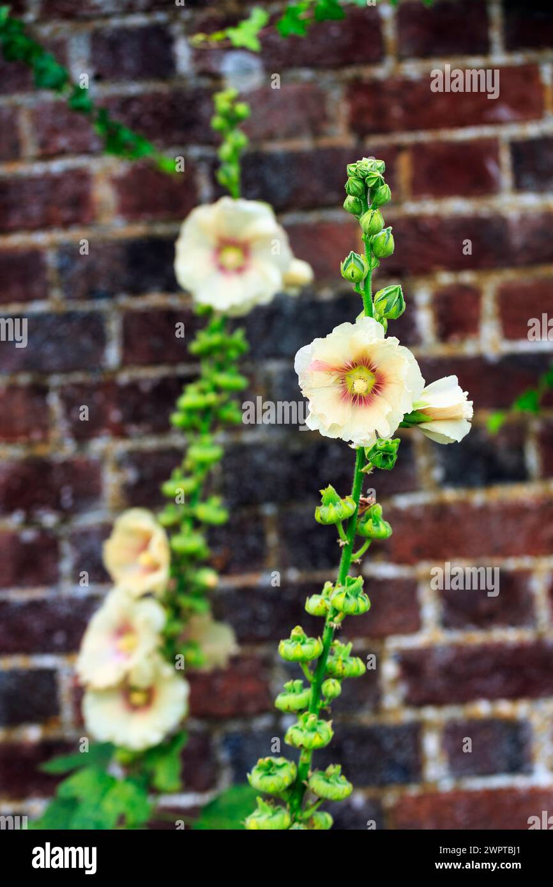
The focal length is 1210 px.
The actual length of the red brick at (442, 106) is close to 22 cm.
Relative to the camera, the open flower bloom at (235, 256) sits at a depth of 126 cm.
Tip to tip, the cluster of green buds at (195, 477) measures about 36 cm.
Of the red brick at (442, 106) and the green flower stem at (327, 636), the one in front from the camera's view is the green flower stem.
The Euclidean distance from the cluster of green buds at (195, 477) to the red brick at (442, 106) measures 51 cm.
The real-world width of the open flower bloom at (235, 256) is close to 12 cm.
